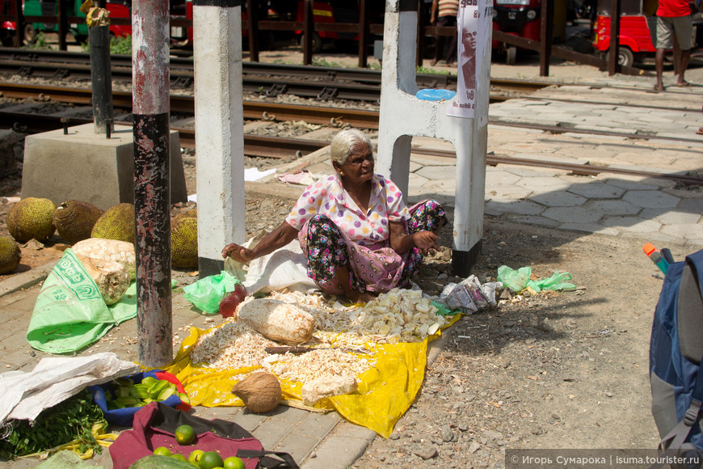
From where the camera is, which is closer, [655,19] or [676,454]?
[676,454]

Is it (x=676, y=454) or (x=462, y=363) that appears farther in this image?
(x=462, y=363)

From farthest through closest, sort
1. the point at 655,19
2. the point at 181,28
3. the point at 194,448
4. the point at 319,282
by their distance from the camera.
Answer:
the point at 181,28 > the point at 655,19 > the point at 319,282 > the point at 194,448

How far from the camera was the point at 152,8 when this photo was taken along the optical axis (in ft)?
10.7

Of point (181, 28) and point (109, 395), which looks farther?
point (181, 28)

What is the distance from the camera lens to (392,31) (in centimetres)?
477

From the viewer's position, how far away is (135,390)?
3.30 meters

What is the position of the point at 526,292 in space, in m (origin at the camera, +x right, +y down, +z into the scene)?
(1.19, 0.39, 4.67)

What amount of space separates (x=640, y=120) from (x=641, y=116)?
33 cm

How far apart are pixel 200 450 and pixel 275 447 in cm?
34

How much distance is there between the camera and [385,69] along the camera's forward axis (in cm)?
486

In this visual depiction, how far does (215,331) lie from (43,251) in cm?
229

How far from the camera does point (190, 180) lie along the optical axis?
776 cm

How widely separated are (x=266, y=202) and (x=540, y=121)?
492 centimetres

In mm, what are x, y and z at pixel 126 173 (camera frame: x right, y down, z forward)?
(-1996, -541, 6102)

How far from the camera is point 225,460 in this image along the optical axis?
2.72m

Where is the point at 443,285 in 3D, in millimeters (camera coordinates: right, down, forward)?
(640, 353, 4805)

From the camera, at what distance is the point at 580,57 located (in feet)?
45.6

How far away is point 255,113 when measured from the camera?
408 inches

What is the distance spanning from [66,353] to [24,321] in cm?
55

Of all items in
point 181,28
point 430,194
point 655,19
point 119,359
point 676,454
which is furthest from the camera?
point 181,28

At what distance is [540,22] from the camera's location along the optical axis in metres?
15.8

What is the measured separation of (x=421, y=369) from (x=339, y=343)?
52 centimetres
